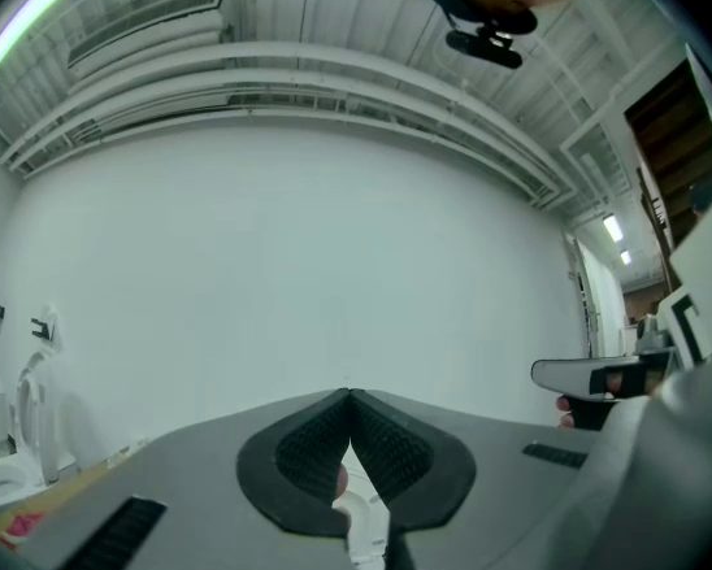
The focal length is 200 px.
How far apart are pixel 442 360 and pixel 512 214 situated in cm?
147.2

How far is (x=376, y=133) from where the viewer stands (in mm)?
1209

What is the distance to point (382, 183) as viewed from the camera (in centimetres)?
106.2

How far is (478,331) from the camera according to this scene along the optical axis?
38.03 inches

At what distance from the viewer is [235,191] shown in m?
0.806

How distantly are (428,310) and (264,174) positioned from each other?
106.1 cm

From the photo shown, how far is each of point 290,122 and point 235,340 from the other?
133.3 centimetres

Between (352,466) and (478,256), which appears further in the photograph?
(478,256)

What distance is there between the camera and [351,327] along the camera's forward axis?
0.782 meters

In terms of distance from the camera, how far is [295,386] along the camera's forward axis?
2.155ft

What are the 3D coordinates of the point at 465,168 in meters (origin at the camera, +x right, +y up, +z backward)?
(0.912, 0.970, -1.404)

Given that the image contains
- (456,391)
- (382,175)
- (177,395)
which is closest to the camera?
(177,395)

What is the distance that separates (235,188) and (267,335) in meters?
0.723

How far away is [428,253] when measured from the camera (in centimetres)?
100.5

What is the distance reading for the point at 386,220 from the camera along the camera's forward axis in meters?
0.990

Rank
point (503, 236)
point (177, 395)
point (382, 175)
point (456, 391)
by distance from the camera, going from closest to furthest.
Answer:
point (177, 395) → point (456, 391) → point (382, 175) → point (503, 236)

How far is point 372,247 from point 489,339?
0.828m

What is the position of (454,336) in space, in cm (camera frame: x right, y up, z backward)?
(49.1, -25.3, -91.0)

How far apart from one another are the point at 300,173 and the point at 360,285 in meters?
0.668

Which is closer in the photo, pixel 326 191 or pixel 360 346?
pixel 360 346

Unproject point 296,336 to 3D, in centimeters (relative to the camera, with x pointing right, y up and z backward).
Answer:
(-22.5, -19.9, -71.1)

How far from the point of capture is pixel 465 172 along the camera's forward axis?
1.381m

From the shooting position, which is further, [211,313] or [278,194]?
[278,194]
